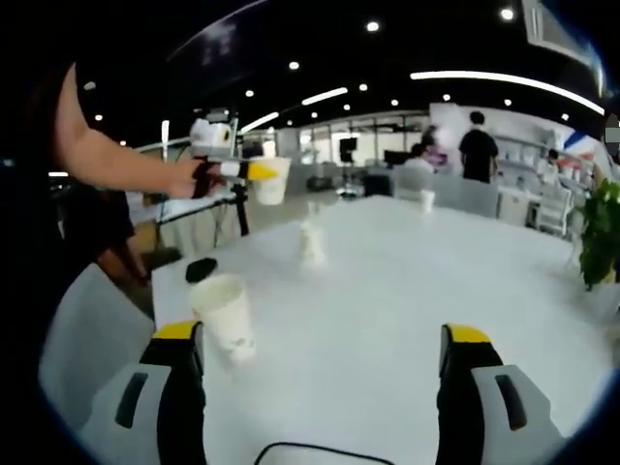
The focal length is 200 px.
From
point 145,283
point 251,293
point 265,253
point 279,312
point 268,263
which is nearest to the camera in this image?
point 279,312

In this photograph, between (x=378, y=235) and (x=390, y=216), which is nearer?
(x=378, y=235)

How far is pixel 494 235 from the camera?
0.549 meters

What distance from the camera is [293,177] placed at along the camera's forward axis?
552.0cm

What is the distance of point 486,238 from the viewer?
1.755 ft

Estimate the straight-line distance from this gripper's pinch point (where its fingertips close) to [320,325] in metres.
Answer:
0.188

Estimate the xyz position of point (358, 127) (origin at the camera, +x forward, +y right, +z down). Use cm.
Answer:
(521.3, 113.3, -310.0)

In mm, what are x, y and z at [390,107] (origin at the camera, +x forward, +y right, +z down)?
(4681, 2009, -3612)

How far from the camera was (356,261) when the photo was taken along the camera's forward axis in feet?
1.575

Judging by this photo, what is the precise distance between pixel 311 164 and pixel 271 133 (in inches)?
59.56

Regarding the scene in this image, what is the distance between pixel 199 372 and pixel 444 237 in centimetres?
68.3

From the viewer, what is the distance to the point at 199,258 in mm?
530

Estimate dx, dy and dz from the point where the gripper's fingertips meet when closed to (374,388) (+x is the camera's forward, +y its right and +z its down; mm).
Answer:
(55, 53, 123)

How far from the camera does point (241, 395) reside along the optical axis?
0.175 metres

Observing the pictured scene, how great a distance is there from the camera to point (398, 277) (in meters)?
0.399

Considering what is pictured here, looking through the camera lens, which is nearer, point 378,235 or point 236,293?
point 236,293

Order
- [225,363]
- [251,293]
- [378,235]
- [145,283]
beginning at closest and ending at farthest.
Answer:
[225,363] → [251,293] → [378,235] → [145,283]

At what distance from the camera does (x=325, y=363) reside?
226 mm

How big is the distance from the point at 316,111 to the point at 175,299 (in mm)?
6076

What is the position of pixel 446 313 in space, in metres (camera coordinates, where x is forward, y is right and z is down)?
(0.280, 0.214, 0.131)

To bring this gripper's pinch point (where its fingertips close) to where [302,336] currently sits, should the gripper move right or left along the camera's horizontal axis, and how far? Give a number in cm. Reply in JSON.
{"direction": "left", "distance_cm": 3.6}

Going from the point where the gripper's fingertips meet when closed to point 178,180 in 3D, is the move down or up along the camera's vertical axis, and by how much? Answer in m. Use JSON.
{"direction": "up", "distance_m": 0.154}

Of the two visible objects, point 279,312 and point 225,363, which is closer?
point 225,363

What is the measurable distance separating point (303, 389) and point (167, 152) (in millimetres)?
6377

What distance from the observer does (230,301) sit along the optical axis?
0.247m

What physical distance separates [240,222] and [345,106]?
224.84 inches

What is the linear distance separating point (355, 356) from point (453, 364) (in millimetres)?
200
